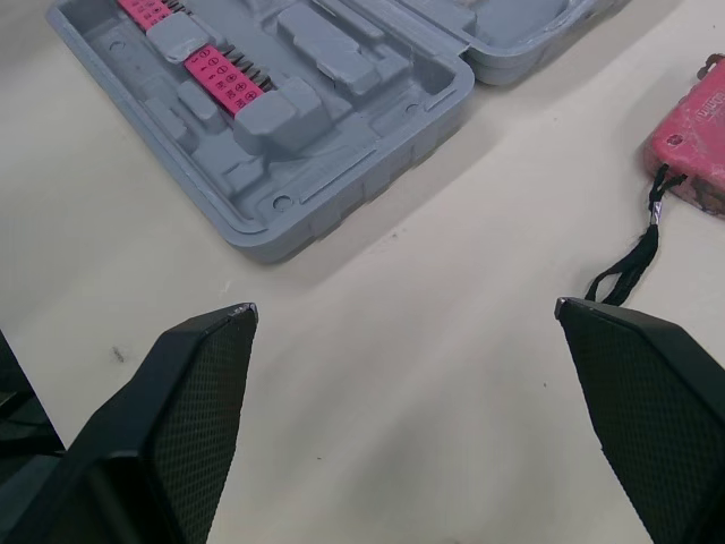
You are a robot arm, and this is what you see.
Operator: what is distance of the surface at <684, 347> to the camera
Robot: 7.0 cm
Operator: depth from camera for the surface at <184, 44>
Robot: 20.9 cm
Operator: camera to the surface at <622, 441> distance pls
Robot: 7.9 cm
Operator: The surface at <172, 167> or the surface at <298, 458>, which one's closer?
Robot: The surface at <298, 458>
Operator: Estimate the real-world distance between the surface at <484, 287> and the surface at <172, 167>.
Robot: 12.8 cm
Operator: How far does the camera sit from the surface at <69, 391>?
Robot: 16.4 cm
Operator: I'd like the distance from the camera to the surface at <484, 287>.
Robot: 16.1 cm
